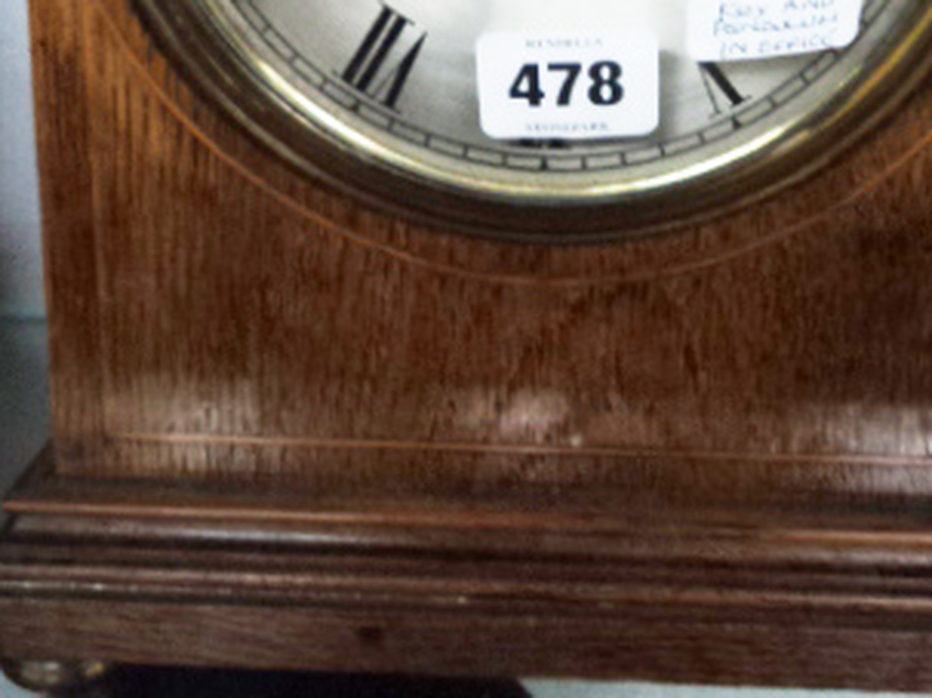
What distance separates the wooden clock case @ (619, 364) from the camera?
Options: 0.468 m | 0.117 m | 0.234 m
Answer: 0.468 m
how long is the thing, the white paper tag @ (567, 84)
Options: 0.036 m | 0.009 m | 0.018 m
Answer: 0.036 m
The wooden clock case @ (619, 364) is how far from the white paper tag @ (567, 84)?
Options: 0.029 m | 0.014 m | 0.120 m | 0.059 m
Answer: 0.059 m
